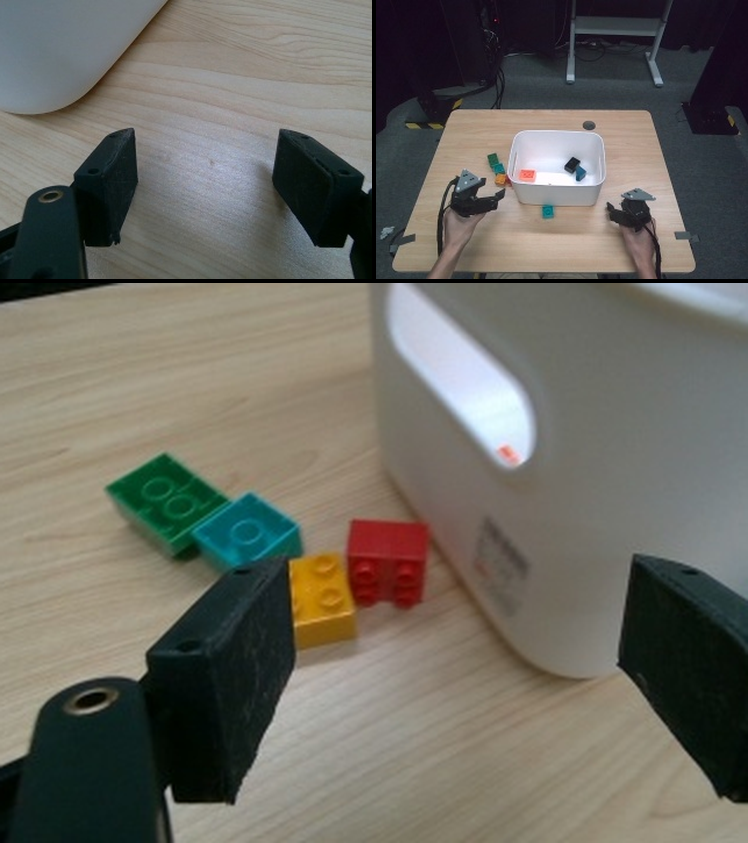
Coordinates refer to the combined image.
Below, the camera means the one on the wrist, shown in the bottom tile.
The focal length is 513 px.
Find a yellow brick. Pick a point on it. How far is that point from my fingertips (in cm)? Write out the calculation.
Where the fingertips would meet: pixel (453, 594), depth ≈ 11.4 cm
Yellow brick: pixel (323, 599), depth ≈ 19.3 cm
Ahead = object depth − fingertip depth = 19.3 − 11.4 = 7.9 cm
Right of the fingertips ≈ -4.2 cm
Down from the fingertips ≈ 0.7 cm
Total distance = √(ahead² + right² + down²) = √(7.9² + (-4.2)² + 0.7²) = 9.0 cm
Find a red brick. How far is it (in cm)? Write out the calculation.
Pixel: (386, 561)
Edge pixels: (386, 521), (386, 599)
Size in the image = 599 − 521 = 78 px
Physical size ≈ 3.3 cm
Distance from the camera = focal length × physical size / size in the image = 513 × 3.3 / 78 = 21.7 cm
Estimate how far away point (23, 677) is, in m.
0.192
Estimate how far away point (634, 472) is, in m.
0.112
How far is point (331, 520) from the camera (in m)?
0.247
